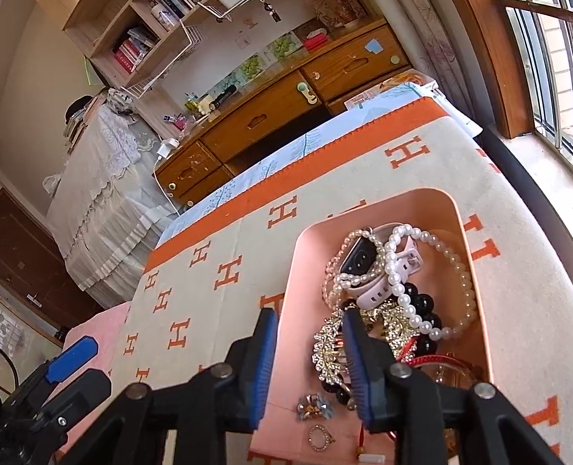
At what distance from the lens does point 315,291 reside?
0.233 m

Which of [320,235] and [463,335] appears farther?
[320,235]

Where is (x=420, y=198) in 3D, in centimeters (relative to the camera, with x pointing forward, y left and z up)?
(19.0, -9.6, 2.5)

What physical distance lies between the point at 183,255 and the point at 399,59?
87.0cm

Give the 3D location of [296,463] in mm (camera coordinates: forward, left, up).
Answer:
(153, -3, -162)

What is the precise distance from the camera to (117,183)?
129.4 cm

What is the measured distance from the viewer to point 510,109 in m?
0.556

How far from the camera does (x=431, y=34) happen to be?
2.132 ft

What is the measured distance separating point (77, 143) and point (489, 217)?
196.0 cm

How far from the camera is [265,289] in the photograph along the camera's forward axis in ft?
0.978

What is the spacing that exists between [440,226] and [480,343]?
0.309 ft

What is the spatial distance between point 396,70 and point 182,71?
1.176m

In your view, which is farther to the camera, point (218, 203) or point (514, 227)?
point (218, 203)

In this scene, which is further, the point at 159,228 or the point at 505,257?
the point at 159,228

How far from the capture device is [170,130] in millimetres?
1413

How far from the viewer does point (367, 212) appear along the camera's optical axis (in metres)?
0.212

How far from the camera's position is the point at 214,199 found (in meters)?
0.604
